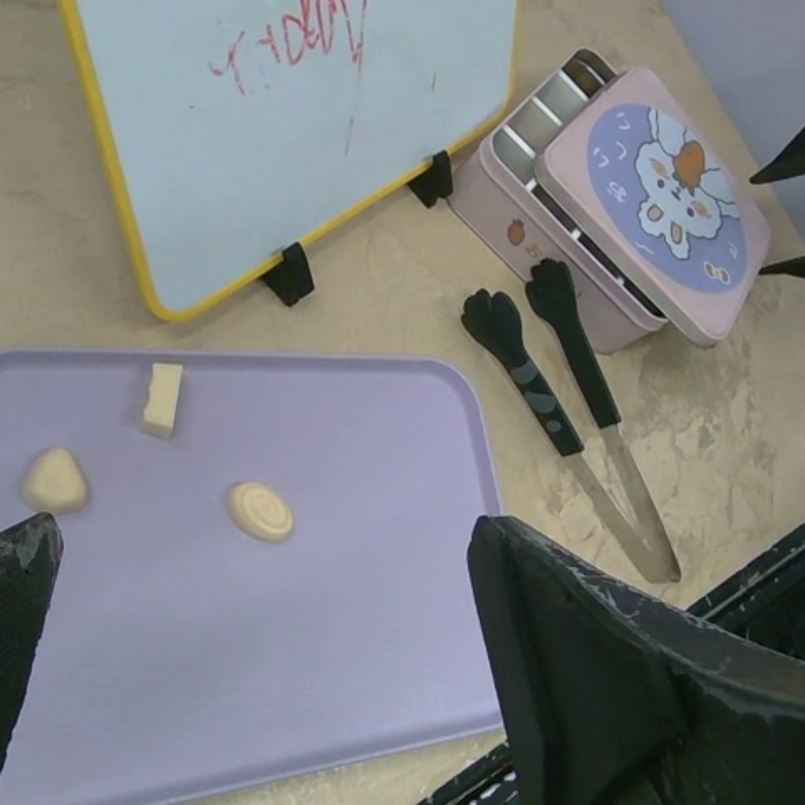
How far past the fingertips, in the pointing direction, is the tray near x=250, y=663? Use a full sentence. The remaining forward travel before the fingers are even with the tray near x=250, y=663 is 70 mm.
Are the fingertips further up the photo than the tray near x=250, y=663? Yes.
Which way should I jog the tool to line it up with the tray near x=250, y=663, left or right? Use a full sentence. Compared with the jaws, the tray near x=250, y=663 is off to the left.
